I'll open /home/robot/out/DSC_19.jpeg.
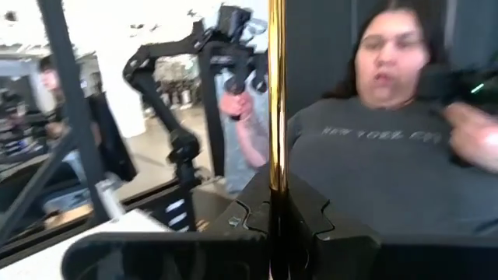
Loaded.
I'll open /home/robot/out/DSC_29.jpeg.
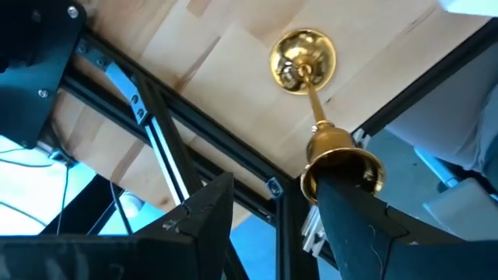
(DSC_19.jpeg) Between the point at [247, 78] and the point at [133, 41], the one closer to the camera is the point at [247, 78].
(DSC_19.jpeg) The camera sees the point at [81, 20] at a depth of 375.9cm.
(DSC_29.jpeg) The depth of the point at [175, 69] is 28.5cm.
